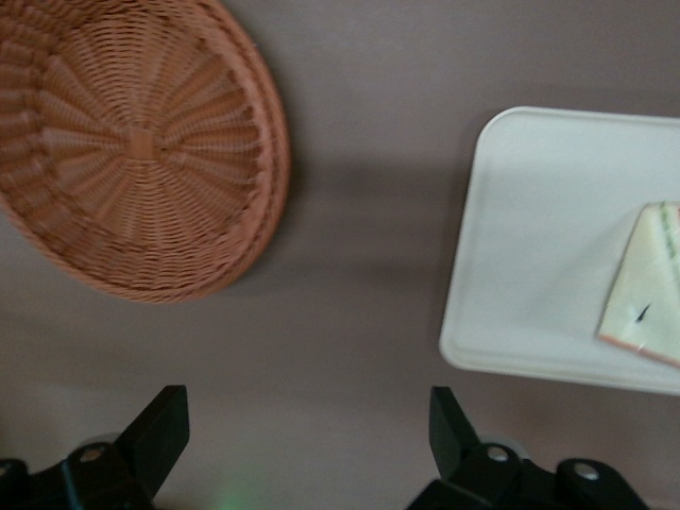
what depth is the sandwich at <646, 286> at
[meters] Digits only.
0.396
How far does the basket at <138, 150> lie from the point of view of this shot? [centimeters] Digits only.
39.2
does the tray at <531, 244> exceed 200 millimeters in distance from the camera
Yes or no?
yes
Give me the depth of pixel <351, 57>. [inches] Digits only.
13.9
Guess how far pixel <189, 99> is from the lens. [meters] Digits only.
0.368
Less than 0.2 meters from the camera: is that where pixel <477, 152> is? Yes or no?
no
